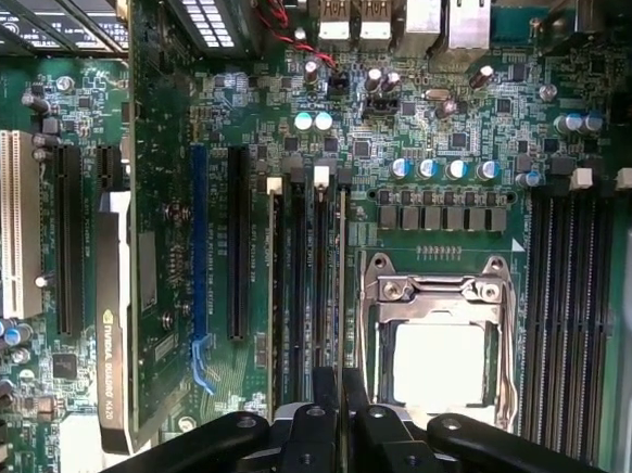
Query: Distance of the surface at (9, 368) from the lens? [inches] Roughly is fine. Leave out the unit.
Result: 8
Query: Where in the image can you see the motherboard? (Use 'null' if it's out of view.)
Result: (468, 115)
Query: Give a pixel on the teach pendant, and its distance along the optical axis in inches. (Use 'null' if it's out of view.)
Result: null
